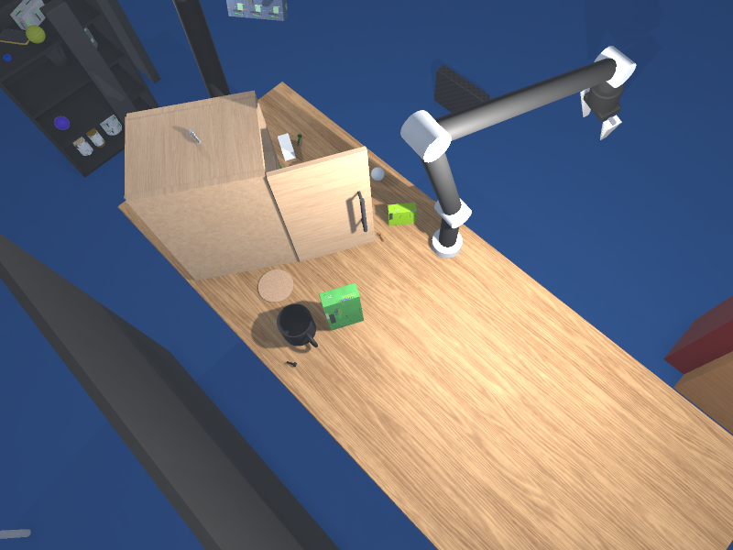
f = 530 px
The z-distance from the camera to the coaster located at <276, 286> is 1.46 m.
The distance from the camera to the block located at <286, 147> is 1.61 m.
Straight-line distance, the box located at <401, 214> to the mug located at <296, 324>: 0.42 m.
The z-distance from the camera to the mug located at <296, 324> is 1.41 m.
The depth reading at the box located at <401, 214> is 1.46 m.
